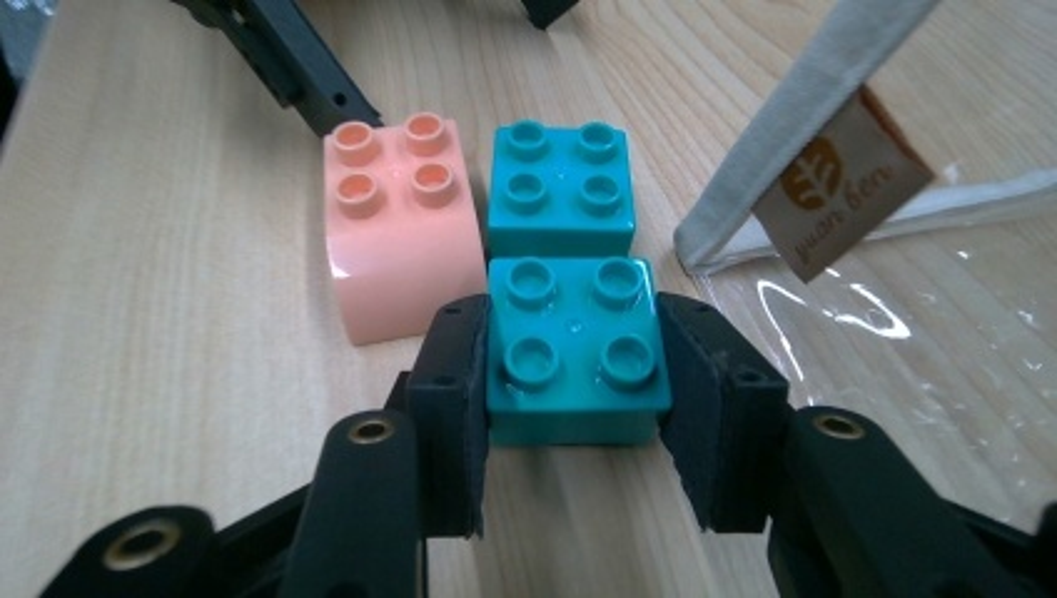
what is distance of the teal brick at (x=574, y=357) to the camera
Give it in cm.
8.4 cm

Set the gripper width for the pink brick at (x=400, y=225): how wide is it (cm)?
3.0 cm

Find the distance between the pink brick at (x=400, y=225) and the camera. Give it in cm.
11.1 cm

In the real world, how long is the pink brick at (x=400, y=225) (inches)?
2.0 in

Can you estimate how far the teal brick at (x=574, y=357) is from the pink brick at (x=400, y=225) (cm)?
4.9 cm

